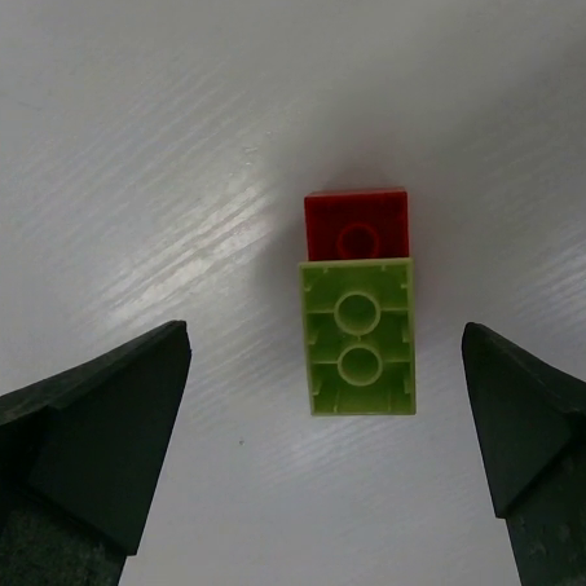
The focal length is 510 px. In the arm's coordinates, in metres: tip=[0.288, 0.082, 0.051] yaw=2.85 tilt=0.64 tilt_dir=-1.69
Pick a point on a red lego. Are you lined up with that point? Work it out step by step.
Red lego: pixel (356, 224)
Where the gripper would land if lowered straight down: (325, 332)
Error right in the picture ≈ 0.008 m
Error up in the picture ≈ 0.030 m
Picture right, in the arm's axes = (cos(yaw), sin(yaw)) = (cos(2.85), sin(2.85)) = (-0.958, 0.287)
Picture up, in the arm's axes = (-sin(yaw), cos(yaw)) = (-0.287, -0.958)
Move = error right × picture right + error up × picture up = 0.008 × (-0.958, 0.287) + 0.030 × (-0.287, -0.958) = (-0.016, -0.026) m
Target = tip + move = (0.288, 0.082) + (-0.016, -0.026) = (0.272, 0.056) m
Length of the move = √((-0.016)² + (-0.026)²) = 0.031 m
Lined up (within 0.02 m)? 0.031 ≥ 0.02, so no
